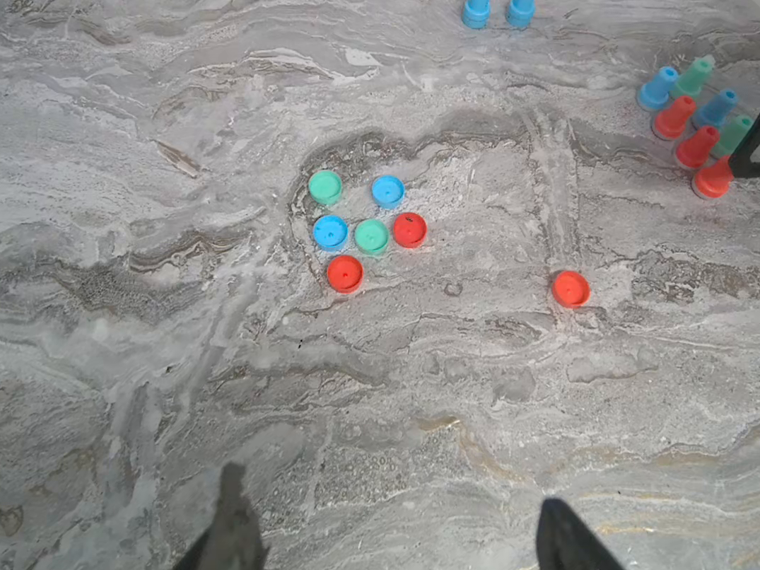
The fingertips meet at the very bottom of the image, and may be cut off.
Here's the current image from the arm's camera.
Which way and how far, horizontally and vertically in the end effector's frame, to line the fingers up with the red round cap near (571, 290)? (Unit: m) Move 0.132 metres right and 0.096 metres down.
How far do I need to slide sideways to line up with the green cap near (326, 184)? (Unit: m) I'd say 0.058 metres left.
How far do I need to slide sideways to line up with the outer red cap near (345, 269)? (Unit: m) I'd say 0.039 metres left.
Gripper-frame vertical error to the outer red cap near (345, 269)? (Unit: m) The gripper should go 0.077 metres down.
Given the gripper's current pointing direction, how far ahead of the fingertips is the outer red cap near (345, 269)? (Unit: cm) 24.8 centimetres from the fingertips.
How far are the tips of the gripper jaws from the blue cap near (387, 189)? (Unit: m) It measures 0.308 metres.
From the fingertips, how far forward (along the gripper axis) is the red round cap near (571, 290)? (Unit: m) I'd say 0.251 metres.
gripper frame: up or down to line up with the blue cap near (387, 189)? Go down.
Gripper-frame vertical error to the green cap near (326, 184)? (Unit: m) It's 0.035 metres down in the gripper's frame.
